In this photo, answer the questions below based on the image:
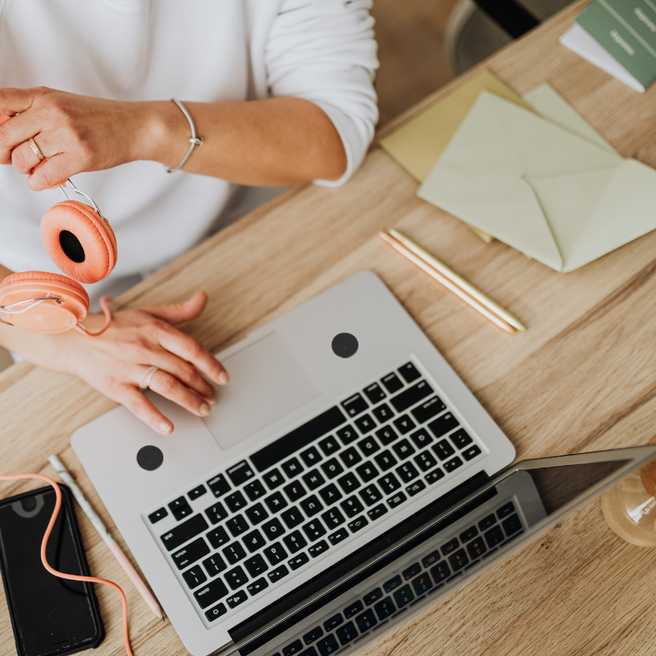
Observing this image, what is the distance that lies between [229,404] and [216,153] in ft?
1.03

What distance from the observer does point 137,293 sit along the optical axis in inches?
27.2

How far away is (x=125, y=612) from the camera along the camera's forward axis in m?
0.55

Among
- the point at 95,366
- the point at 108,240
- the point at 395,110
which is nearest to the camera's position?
the point at 108,240

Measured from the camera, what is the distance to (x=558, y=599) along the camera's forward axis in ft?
1.80

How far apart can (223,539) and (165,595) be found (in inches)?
3.1

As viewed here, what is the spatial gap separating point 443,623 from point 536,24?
102 cm

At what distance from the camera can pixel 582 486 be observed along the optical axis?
0.44m

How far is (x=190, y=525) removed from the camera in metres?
0.57

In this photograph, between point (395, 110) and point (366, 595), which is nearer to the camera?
point (366, 595)

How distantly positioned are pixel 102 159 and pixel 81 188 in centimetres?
17

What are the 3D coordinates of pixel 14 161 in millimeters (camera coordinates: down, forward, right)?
(-163, 522, -306)

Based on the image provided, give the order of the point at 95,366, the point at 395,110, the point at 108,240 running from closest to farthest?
the point at 108,240 < the point at 95,366 < the point at 395,110

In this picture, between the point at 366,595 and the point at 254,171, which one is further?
the point at 254,171

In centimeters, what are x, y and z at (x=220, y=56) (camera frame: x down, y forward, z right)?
(-37, 72, -14)

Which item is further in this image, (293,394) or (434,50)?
(434,50)

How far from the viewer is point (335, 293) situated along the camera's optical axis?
67 centimetres

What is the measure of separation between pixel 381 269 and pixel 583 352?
0.87ft

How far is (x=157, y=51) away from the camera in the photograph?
0.70 metres

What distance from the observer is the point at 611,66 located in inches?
30.0

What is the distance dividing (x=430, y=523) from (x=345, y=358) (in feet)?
0.69

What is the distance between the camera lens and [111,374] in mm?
626

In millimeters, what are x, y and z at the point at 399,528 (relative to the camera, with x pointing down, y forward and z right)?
(215, 572, 77)
